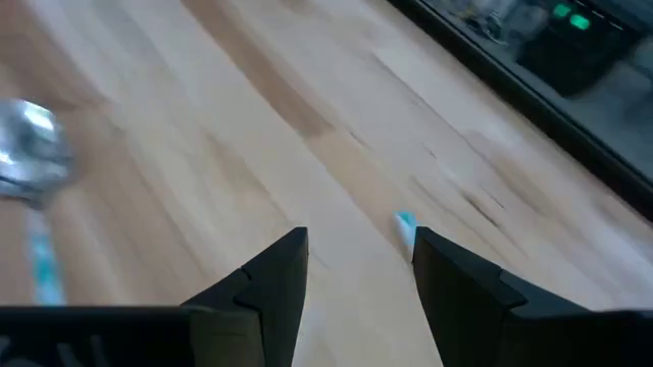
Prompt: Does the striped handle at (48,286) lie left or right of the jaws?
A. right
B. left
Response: B

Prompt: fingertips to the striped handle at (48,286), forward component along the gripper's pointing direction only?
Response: 0.9 in

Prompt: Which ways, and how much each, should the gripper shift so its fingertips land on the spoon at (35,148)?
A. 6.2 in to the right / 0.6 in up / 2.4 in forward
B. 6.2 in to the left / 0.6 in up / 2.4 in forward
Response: B

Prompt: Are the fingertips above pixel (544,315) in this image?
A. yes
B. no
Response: A

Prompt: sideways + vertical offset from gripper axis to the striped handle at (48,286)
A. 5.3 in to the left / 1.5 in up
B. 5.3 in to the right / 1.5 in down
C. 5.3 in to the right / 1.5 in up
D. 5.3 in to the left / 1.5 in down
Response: D

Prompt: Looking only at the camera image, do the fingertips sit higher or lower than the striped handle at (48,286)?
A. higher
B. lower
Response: A

